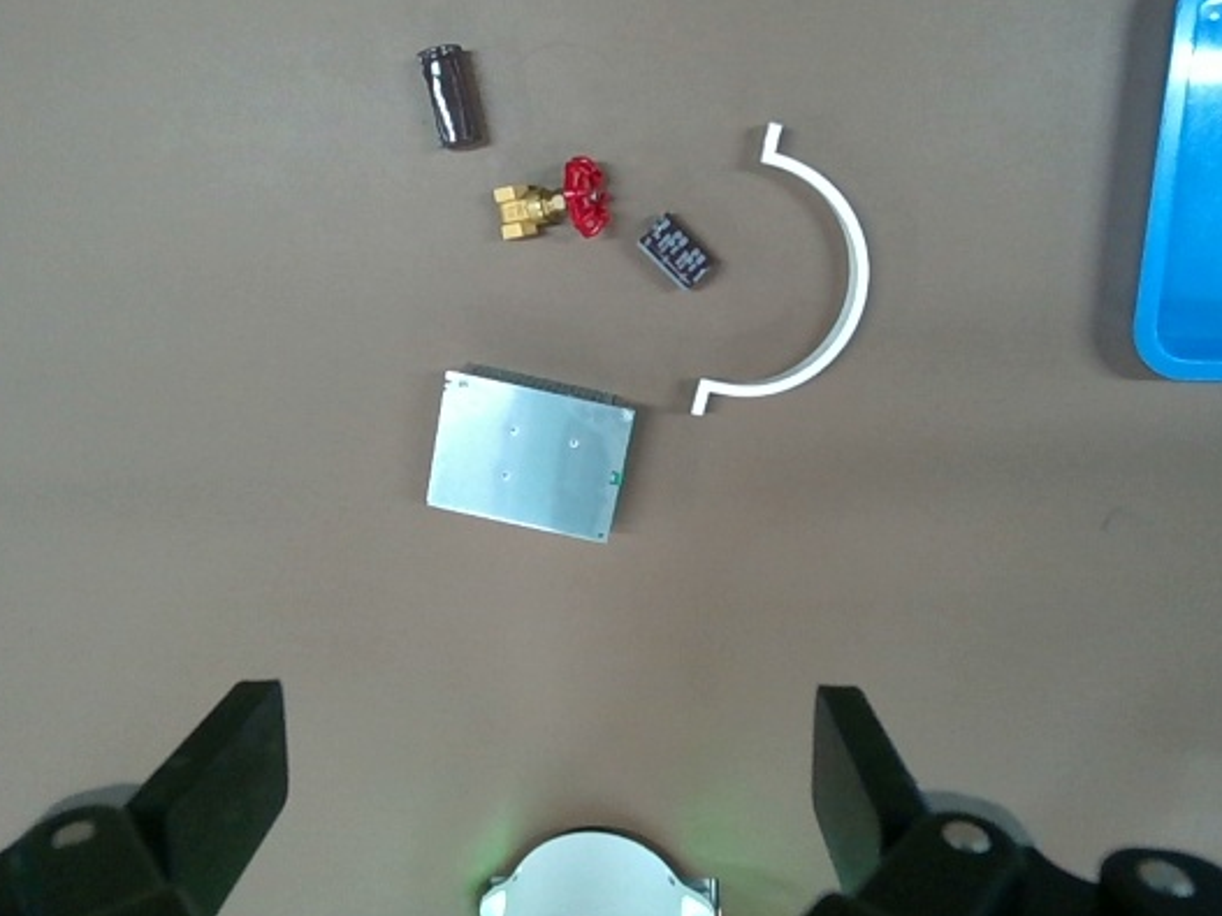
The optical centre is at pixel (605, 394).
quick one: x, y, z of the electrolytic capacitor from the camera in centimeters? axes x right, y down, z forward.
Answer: (-10.2, -21.4, 57.6)
